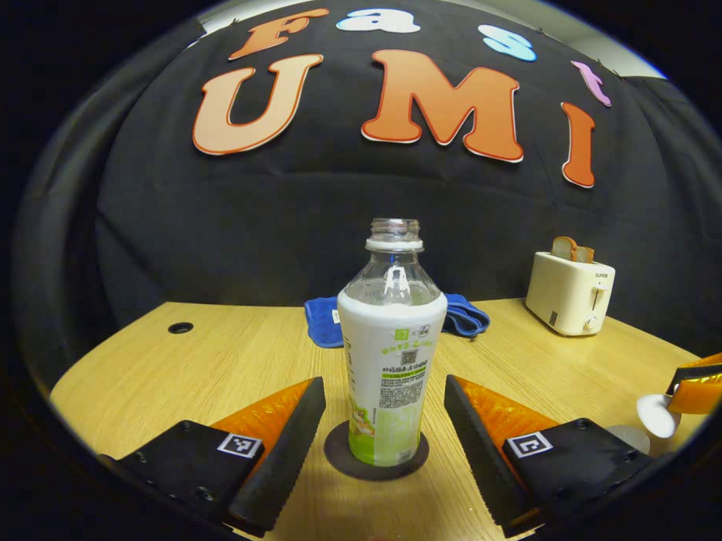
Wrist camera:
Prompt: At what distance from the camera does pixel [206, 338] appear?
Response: 350 mm

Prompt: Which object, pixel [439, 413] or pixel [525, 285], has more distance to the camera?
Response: Pixel [525, 285]

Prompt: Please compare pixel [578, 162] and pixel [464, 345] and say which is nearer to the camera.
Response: Pixel [464, 345]

